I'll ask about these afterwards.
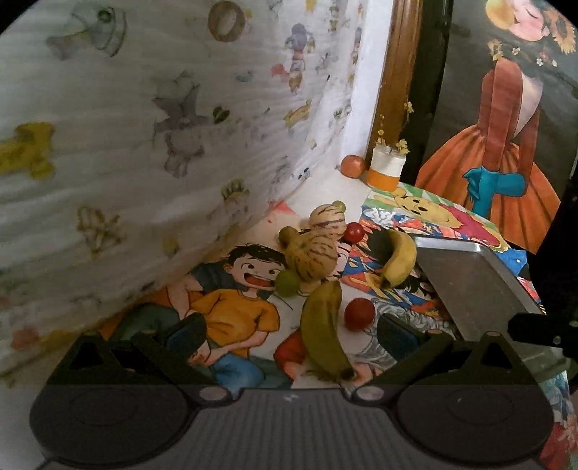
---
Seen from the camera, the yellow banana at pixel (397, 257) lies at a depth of 11.6 inches.
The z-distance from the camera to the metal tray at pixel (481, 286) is 12.8 inches.
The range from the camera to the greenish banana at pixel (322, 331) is 7.8 inches.
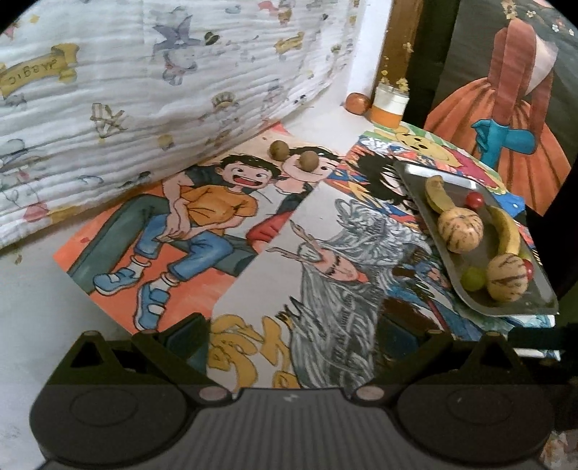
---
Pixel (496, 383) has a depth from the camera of 1.9 inches.
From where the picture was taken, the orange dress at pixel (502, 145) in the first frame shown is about 25.1 inches away.
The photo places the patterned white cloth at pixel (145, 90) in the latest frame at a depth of 6.4 inches.
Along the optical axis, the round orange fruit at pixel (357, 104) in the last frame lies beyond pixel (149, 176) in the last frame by 14.5 inches.
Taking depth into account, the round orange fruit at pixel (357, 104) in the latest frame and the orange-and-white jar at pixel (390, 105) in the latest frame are 3.7 inches apart.
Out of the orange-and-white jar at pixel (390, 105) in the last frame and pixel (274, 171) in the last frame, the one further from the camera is the orange-and-white jar at pixel (390, 105) in the last frame.
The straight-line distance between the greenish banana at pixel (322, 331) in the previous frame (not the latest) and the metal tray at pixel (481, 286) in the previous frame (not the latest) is 11.4 inches.
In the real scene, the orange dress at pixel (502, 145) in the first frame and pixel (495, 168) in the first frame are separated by 3.5 inches, point to point.
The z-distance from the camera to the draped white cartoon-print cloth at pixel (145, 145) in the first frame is 5.3 inches.
